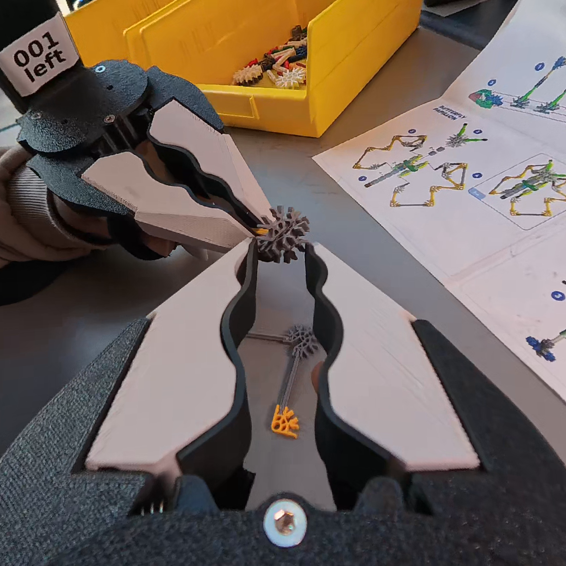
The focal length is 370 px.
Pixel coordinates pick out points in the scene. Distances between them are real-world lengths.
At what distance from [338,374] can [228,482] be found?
14.1 cm

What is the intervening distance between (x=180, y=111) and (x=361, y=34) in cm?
26.0

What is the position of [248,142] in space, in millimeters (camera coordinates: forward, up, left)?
(399, 149, 37)

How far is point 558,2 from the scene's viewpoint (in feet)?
0.99

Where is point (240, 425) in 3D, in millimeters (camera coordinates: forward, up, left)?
(71, -27, 8)

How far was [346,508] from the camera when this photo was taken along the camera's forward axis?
0.560 feet

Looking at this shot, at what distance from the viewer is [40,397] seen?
25.0 centimetres

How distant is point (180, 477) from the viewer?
0.206ft

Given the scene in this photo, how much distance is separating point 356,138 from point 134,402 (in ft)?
1.12

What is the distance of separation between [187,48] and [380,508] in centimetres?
50.1

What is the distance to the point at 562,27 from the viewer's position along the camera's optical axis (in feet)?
0.99

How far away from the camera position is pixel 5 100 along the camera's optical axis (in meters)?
3.11

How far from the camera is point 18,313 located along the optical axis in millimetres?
309

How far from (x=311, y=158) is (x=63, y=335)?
0.850 ft

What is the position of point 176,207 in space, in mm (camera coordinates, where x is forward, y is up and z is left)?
(167, 33, 47)

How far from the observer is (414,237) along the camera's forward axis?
0.26m

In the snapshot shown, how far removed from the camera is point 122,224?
18.1 centimetres
